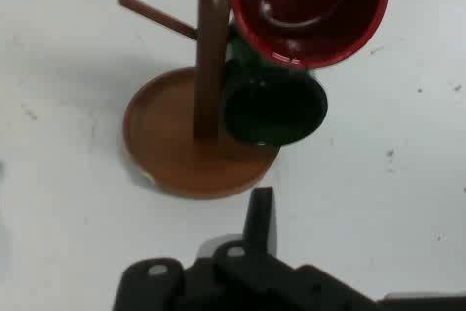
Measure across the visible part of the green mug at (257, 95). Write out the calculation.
Actual size ~ 8.8 cm
Endpoints: (225, 75), (313, 131)
Size in pixels = sqrt((313 - 225)**2 + (131 - 75)**2) = 104 px
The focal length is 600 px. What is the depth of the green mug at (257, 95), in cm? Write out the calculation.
Depth = focal length * actual size / size in pixels = 600 * 8.8 / 104 = 50.8 cm
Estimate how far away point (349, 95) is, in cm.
64.1
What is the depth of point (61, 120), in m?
0.56
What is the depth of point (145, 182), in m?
0.54
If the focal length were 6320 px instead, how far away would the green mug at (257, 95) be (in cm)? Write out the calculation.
Depth = focal length * actual size / size in pixels = 6320 * 8.8 / 104 = 534.8 cm
